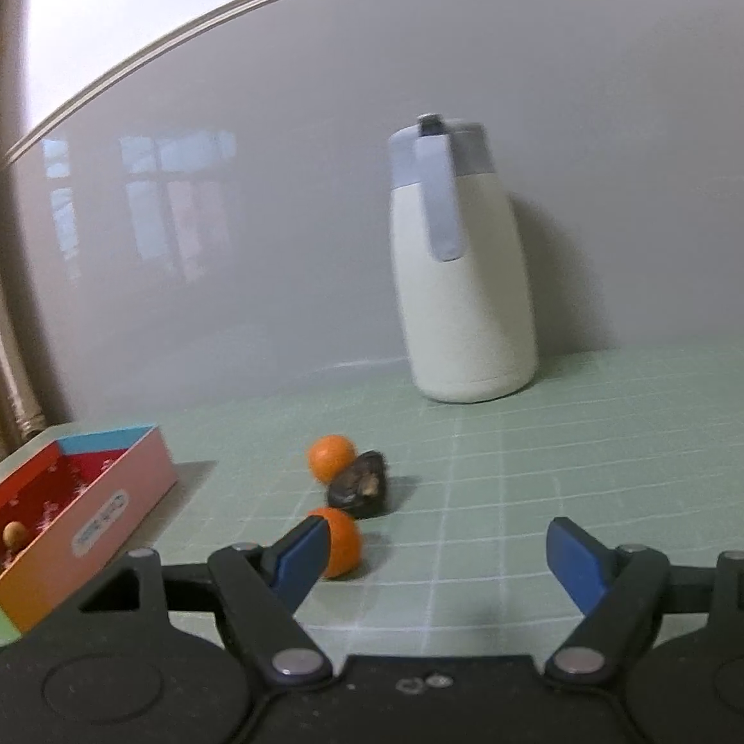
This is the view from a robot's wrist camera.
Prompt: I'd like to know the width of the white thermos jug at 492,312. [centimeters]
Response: Best guess: 12 centimeters.

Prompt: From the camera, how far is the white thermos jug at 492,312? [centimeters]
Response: 42 centimeters or so.

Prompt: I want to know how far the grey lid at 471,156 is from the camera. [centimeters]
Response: Estimated at 38 centimeters.

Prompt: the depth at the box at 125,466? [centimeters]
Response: The depth is 33 centimeters.

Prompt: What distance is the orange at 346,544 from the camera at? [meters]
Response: I'd say 0.25 meters.

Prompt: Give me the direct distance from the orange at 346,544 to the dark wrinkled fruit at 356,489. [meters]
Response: ~0.06 meters

